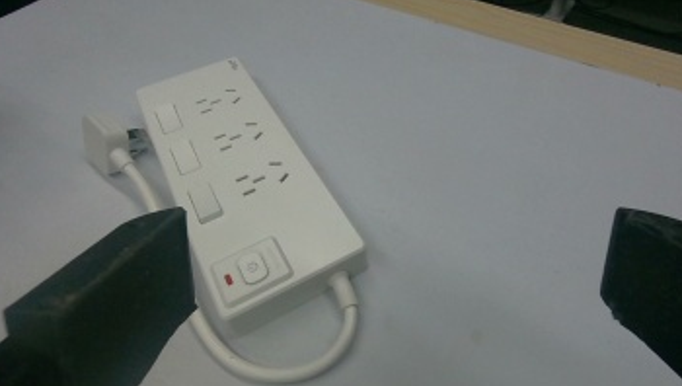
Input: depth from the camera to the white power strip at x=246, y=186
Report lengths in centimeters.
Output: 26.5 cm from the camera.
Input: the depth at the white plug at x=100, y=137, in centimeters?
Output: I'd say 28.9 cm.
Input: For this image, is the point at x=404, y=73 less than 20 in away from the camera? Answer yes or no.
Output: yes
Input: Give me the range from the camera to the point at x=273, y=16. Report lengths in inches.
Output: The depth is 17.2 in.
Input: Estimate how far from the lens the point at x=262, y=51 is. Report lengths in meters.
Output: Approximately 0.399 m.
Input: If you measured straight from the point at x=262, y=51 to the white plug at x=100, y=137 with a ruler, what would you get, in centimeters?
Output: Around 17.0 cm.
